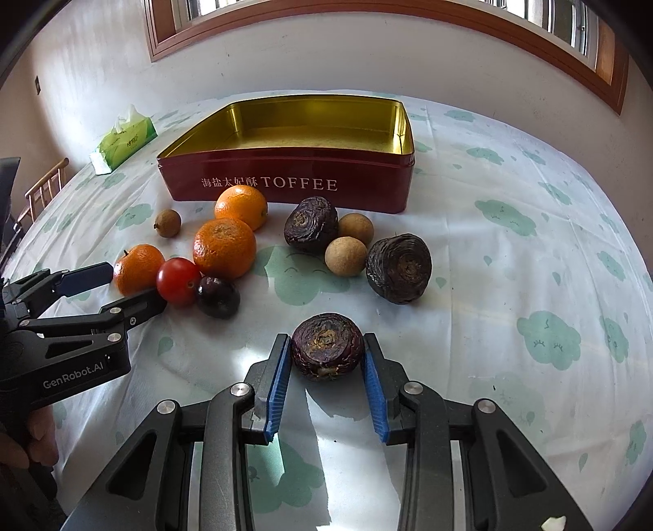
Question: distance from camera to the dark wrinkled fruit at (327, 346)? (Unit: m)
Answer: About 0.108 metres from the camera.

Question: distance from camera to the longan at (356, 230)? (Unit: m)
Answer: About 0.154 metres from the camera.

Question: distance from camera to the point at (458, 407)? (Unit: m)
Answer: About 0.069 metres from the camera.

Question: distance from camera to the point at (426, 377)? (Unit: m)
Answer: About 0.116 metres from the camera.

